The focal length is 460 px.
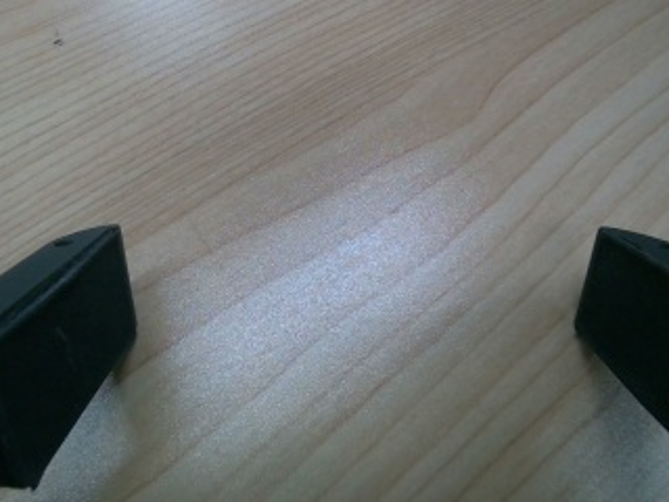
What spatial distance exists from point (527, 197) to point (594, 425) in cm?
5.3

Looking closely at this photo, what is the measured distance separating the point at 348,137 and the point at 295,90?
0.020 m

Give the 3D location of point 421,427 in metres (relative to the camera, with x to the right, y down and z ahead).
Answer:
(0.017, 0.035, 0.091)

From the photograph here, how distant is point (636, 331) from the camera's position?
7.6 cm

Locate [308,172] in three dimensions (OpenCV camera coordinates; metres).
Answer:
(-0.007, -0.019, 0.113)

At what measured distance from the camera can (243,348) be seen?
0.315ft

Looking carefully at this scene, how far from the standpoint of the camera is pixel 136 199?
10.8 cm

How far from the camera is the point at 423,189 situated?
0.112m

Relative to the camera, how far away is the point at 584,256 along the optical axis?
0.351ft

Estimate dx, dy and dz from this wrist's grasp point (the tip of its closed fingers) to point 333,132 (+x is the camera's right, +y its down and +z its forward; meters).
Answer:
(-0.008, -0.033, 0.006)

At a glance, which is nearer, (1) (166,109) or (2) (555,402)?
(2) (555,402)

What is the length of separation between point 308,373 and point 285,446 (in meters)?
0.015

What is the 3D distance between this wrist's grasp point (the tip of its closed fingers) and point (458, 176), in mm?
31

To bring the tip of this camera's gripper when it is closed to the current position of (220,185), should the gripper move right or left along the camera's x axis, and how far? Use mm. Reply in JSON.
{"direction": "left", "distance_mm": 36}

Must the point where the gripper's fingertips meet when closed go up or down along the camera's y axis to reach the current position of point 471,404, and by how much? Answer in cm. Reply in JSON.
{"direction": "down", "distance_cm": 2.9}

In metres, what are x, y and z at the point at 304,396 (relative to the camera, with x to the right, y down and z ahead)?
(-0.006, 0.030, 0.093)

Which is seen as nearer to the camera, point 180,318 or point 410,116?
point 180,318

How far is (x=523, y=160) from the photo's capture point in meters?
0.116

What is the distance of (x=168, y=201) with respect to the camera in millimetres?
108

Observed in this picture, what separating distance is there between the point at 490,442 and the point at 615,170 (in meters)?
0.076

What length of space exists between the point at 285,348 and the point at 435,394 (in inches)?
1.29

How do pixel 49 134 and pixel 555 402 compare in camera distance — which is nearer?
pixel 555 402

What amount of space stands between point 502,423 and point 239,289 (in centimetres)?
6.2

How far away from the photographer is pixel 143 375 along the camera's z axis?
9.3 cm

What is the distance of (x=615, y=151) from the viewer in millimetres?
118
